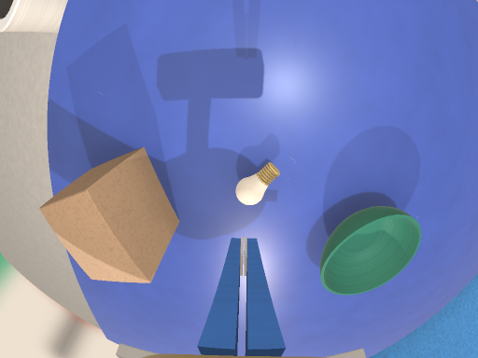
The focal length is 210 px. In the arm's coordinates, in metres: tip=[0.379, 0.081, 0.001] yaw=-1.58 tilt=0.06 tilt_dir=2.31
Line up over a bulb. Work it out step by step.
Bulb: at (256, 185)
Where the gripper would land: (247, 196)
Gap right in the image: about 0.007 m
Gap up in the image: about 0.009 m
Image right, in the arm's axes = (cos(yaw), sin(yaw)) = (cos(-1.58), sin(-1.58)) = (-0.009, -1.000)
Image up, in the arm's axes = (-sin(yaw), cos(yaw)) = (1.000, -0.009)
Move = gap right * image right + gap up * image up = 0.007 * (-0.009, -1.000) + 0.009 * (1.000, -0.009) = (0.009, -0.007) m
Goal = tip + move = (0.379, 0.081) + (0.009, -0.007) = (0.388, 0.074) m
Distance to move = sqrt(0.009^2 + (-0.007)^2) = 0.011 m
Lined up before moving (within 0.02 m)? 0.011 < 0.02, so yes
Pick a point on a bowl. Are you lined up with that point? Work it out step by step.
Bowl: at (369, 250)
Where the gripper would land: (247, 196)
Gap right in the image: about 0.149 m
Gap up in the image: about -0.083 m
Image right, in the arm's axes = (cos(yaw), sin(yaw)) = (cos(-1.58), sin(-1.58)) = (-0.009, -1.000)
Image up, in the arm's axes = (-sin(yaw), cos(yaw)) = (1.000, -0.009)
Move = gap right * image right + gap up * image up = 0.149 * (-0.009, -1.000) + (-0.083) * (1.000, -0.009) = (-0.084, -0.148) m
Goal = tip + move = (0.379, 0.081) + (-0.084, -0.148) = (0.295, -0.067) m
Distance to move = sqrt((-0.084)^2 + (-0.148)^2) = 0.170 m
Lined up (within 0.02 m)? 0.170 >= 0.02, so no
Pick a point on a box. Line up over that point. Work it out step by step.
Box: at (115, 219)
Where the gripper would land: (247, 196)
Gap right in the image: about -0.088 m
Gap up in the image: about 0.006 m (as if seen from straight overhead; perspective puts the point's pixel below the landing spot)
Image right, in the arm's axes = (cos(yaw), sin(yaw)) = (cos(-1.58), sin(-1.58)) = (-0.009, -1.000)
Image up, in the arm's axes = (-sin(yaw), cos(yaw)) = (1.000, -0.009)
Move = gap right * image right + gap up * image up = -0.088 * (-0.009, -1.000) + 0.006 * (1.000, -0.009) = (0.007, 0.088) m
Goal = tip + move = (0.379, 0.081) + (0.007, 0.088) = (0.386, 0.169) m
Distance to move = sqrt(0.007^2 + 0.088^2) = 0.088 m
Lined up before moving (within 0.02 m)? 0.088 >= 0.02, so no
